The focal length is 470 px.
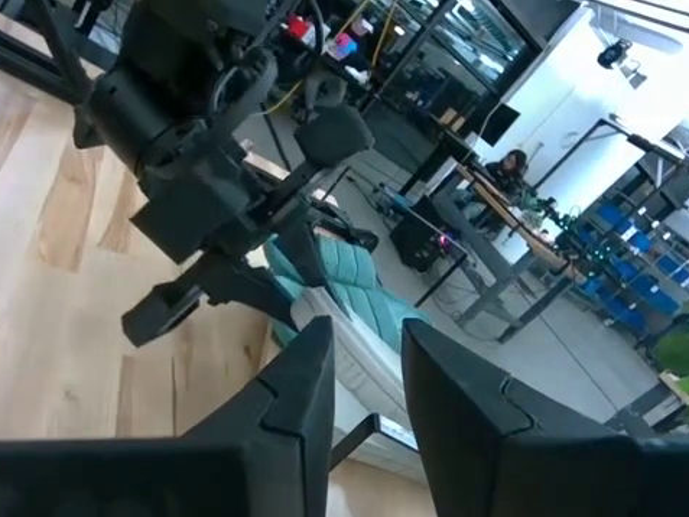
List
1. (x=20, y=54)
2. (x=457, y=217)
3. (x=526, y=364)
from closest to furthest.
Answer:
(x=20, y=54) → (x=526, y=364) → (x=457, y=217)

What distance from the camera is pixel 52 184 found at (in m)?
0.48

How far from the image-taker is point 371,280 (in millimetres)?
553

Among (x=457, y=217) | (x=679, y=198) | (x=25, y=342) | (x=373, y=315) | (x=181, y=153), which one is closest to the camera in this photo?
(x=181, y=153)

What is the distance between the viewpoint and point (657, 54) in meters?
4.52

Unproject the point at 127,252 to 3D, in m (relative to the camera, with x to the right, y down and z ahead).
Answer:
(-0.225, -0.007, 0.482)

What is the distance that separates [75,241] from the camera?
0.44m

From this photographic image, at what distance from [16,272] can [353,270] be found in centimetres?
32.9

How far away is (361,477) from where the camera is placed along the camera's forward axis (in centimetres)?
39.2

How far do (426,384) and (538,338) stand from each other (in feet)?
15.34

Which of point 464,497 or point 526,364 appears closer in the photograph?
point 464,497

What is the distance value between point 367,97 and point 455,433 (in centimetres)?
505.3

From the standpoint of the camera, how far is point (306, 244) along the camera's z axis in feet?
0.91

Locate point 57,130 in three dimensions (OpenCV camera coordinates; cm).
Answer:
(-35.1, -15.6, 56.1)

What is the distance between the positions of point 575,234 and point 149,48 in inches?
155.35

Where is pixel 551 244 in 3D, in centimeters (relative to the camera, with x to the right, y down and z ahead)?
(156.3, -10.5, 359.0)

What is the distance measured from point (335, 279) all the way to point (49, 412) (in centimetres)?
30.0

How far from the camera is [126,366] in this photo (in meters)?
0.38

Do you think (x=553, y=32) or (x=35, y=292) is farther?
(x=553, y=32)

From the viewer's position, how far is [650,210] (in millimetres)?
4410

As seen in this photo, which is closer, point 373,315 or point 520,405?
point 520,405

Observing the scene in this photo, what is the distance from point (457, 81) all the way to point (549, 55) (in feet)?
3.04

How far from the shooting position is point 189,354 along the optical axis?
1.419ft
